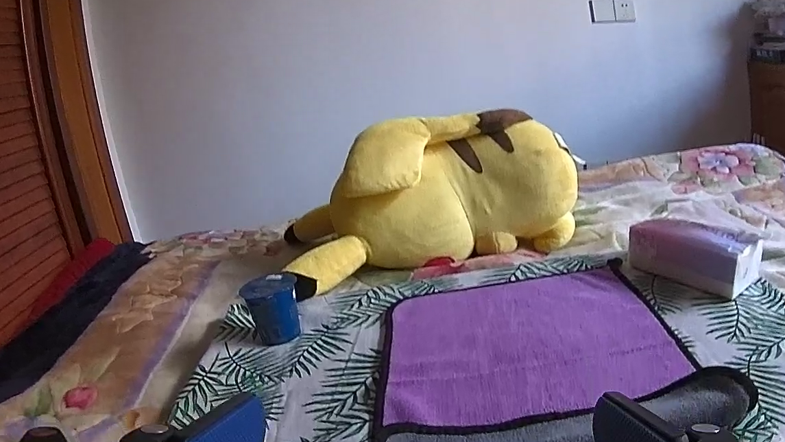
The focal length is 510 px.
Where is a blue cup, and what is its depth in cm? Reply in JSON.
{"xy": [271, 311], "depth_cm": 53.7}
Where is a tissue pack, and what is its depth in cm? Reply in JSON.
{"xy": [696, 257], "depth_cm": 52.1}
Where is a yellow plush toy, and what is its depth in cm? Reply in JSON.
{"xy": [463, 202], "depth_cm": 73.9}
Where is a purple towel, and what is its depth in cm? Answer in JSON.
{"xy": [531, 346], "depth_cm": 47.6}
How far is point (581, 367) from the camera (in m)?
0.434
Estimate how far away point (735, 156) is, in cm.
97.7
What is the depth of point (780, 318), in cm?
44.7
